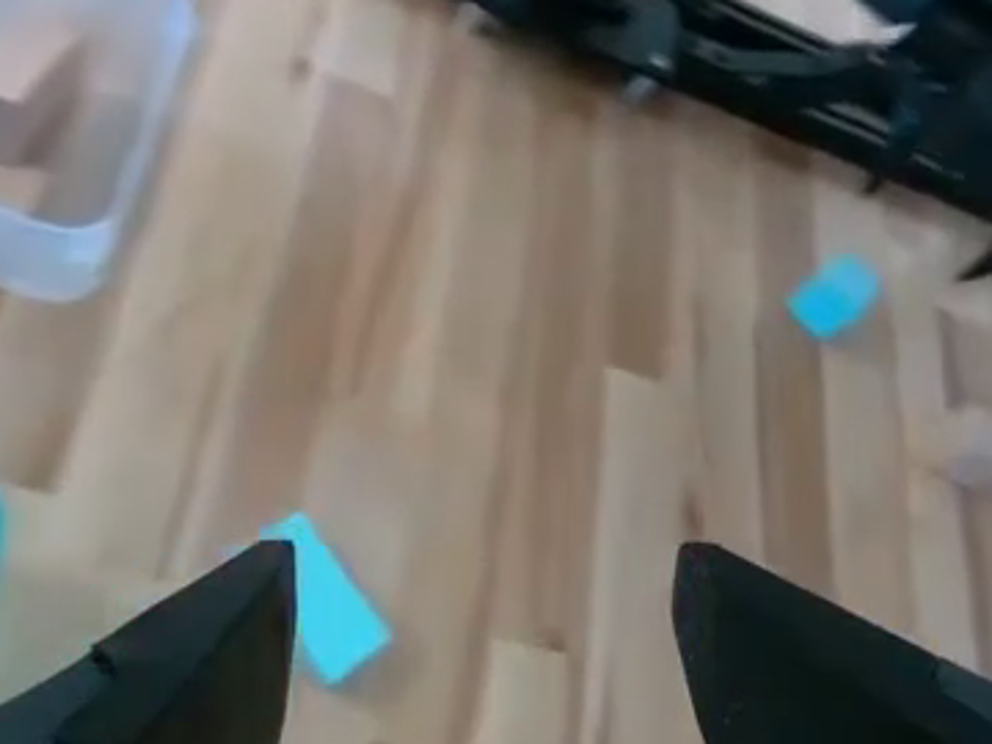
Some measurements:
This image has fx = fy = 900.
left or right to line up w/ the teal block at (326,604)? Left.
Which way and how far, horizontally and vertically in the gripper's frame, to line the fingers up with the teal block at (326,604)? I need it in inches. 1.8 in left, then 4.7 in down.
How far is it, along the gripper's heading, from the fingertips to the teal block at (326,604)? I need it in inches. 7.7 in.
